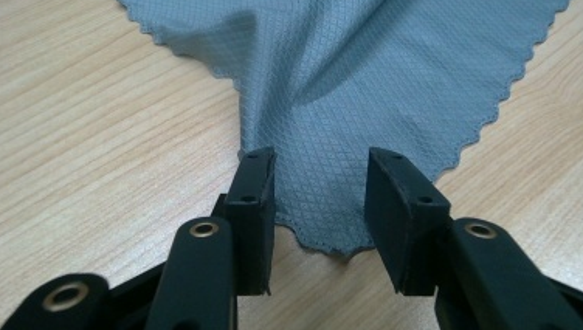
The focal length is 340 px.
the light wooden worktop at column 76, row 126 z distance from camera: 14 centimetres.
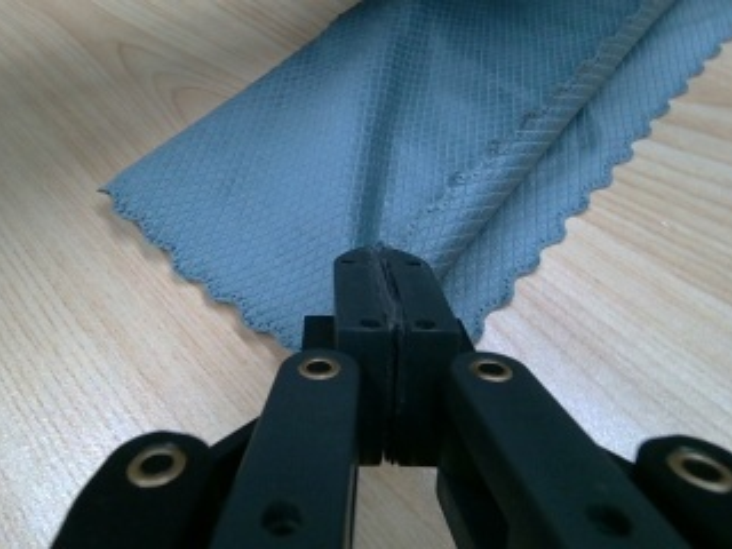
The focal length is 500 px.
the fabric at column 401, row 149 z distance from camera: 16 centimetres.
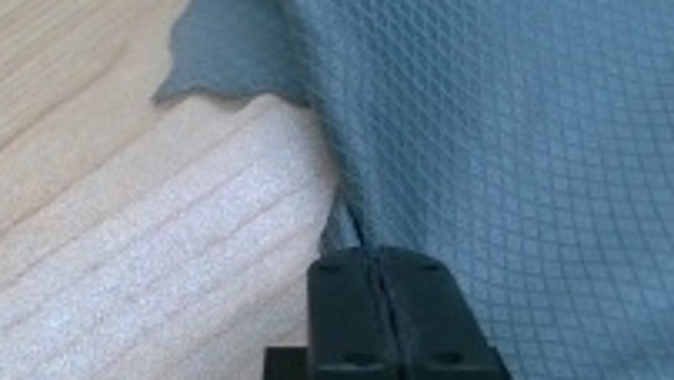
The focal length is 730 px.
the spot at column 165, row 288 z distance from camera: 12 centimetres.
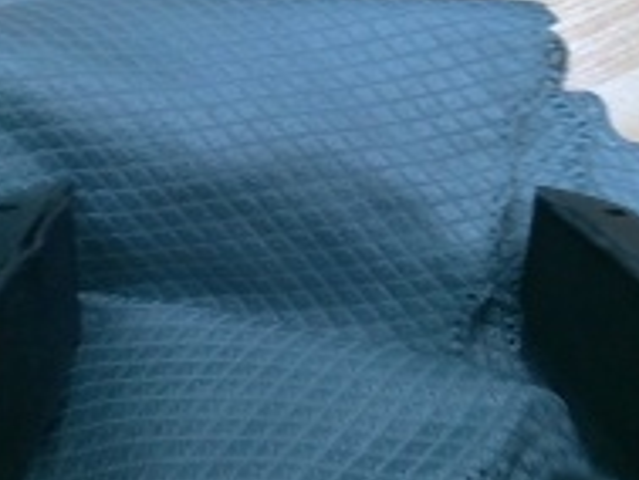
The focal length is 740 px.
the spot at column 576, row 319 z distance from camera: 9 centimetres.
